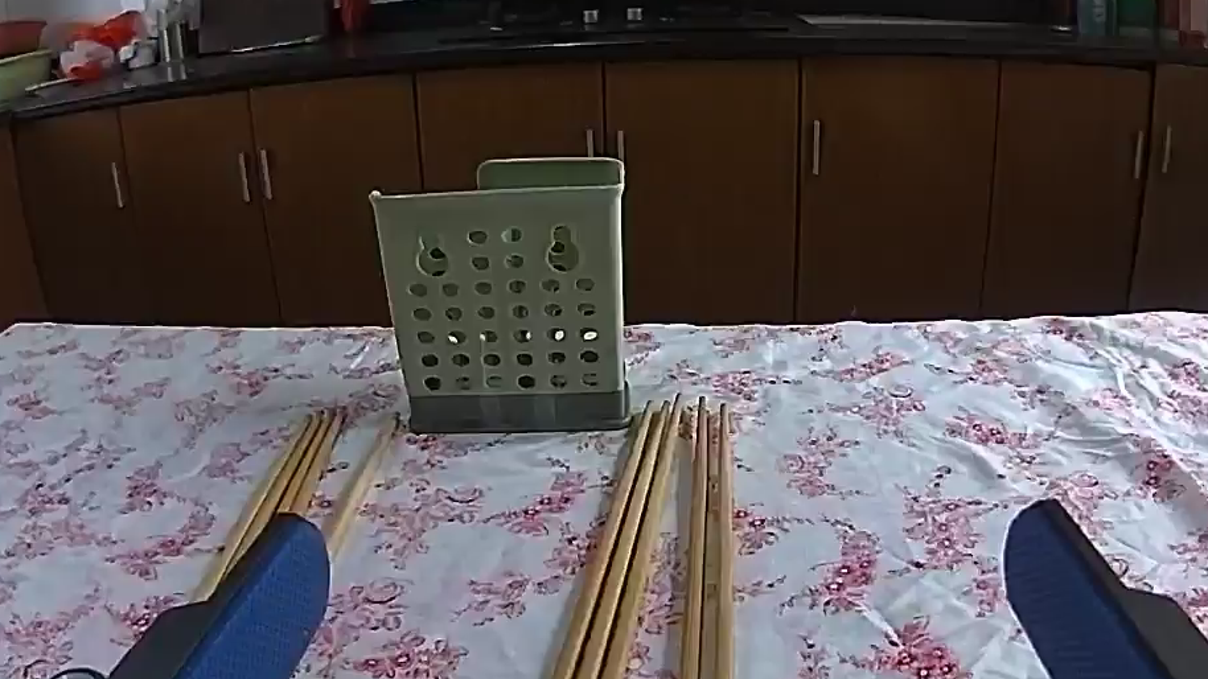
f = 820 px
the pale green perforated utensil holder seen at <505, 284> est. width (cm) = 12.2
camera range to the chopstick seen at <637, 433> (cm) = 42.3
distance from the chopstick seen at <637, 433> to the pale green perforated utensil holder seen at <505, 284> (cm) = 10.4
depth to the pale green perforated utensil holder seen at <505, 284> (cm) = 40.7
